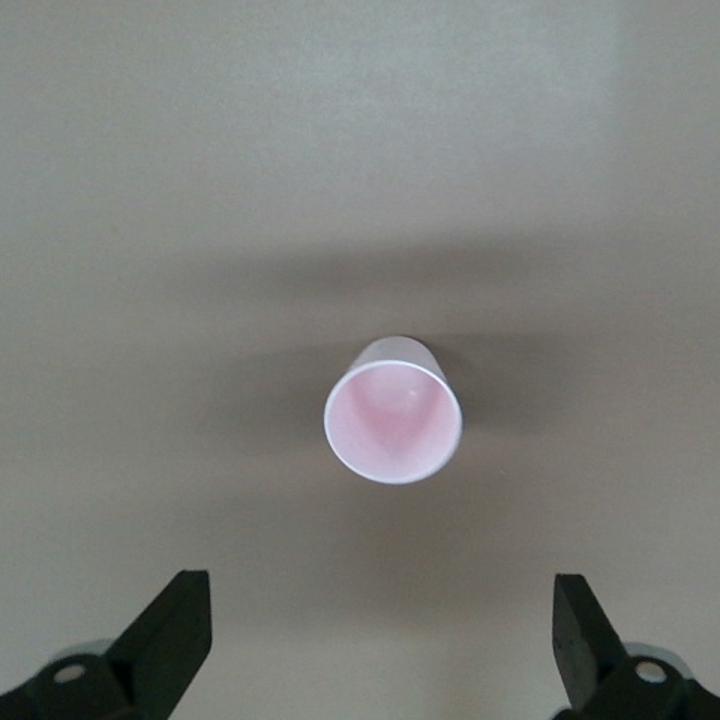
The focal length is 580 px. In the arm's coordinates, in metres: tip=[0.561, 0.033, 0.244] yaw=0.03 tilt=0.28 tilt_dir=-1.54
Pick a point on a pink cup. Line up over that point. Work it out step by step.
Pink cup: at (392, 413)
Spot straight below the gripper: (402, 353)
Offset right in the picture: about -0.010 m
Offset up in the picture: about -0.055 m
Picture right, in the arm's axes = (cos(yaw), sin(yaw)) = (cos(0.03), sin(0.03)) = (1.000, 0.030)
Picture up, in the arm's axes = (-sin(yaw), cos(yaw)) = (-0.030, 1.000)
Move = offset right * picture right + offset up * picture up = -0.010 * (1.000, 0.030) + (-0.055) * (-0.030, 1.000) = (-0.008, -0.055) m
Target = tip + move = (0.561, 0.033) + (-0.008, -0.055) = (0.553, -0.022) m
Length of the move = sqrt((-0.008)^2 + (-0.055)^2) = 0.056 m
Lined up before moving (within 0.02 m)? 0.056 >= 0.02, so no
